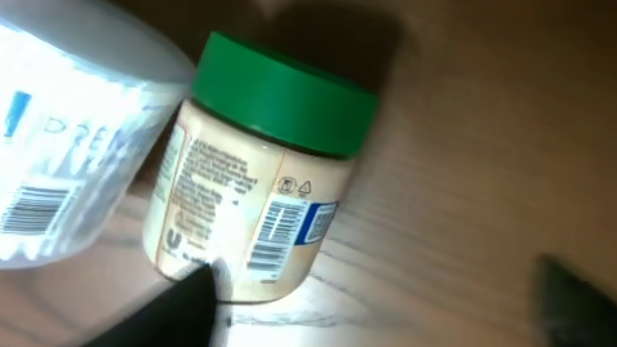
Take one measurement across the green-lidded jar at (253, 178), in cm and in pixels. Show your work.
Real size ≈ 6.1 cm
Edges: (169, 146), (335, 210)
Size in the image = √((335 − 169)² + (210 − 146)²) = 178 px
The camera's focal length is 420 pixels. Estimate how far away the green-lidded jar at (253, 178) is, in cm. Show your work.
Depth = focal length × real size ÷ size in the image = 420 × 6.1 ÷ 178 = 14.4 cm
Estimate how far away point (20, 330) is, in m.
0.215
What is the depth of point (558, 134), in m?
0.194
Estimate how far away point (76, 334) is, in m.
0.215
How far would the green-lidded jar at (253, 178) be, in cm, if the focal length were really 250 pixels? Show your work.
Depth = focal length × real size ÷ size in the image = 250 × 6.1 ÷ 178 = 8.6 cm
